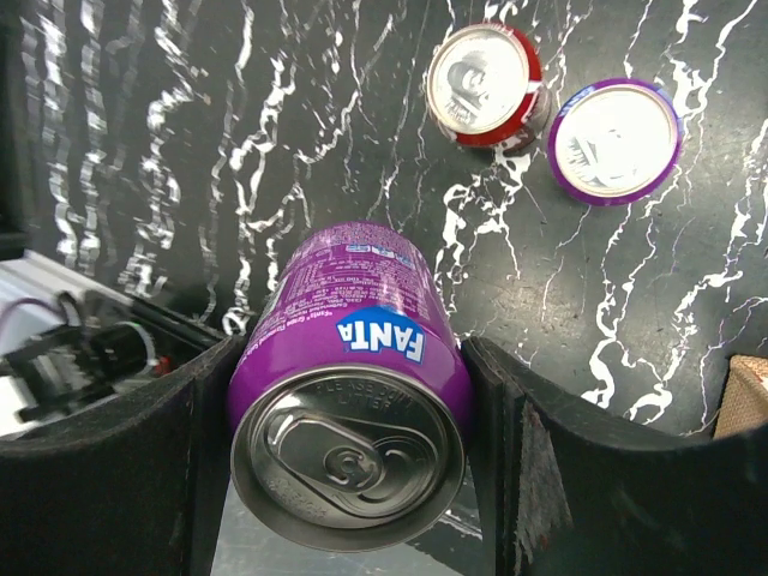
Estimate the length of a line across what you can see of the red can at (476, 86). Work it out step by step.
Real size ≈ 6.4 cm
Edges: (426, 86), (545, 86)
Size in the image = 545 - 426 = 119 px
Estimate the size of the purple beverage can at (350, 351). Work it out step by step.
Real size ≈ 10.7 cm
Edges: (350, 223), (350, 551)
Size in the image = 551 - 223 = 328 px
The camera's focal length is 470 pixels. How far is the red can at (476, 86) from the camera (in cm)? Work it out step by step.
Depth = focal length · real size / size in the image = 470 · 6.4 / 119 = 25.3 cm
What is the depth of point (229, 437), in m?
0.12
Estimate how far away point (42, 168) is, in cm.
55.5
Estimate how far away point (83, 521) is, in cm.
6.0
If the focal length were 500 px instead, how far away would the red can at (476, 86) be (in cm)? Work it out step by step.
Depth = focal length · real size / size in the image = 500 · 6.4 / 119 = 26.9 cm
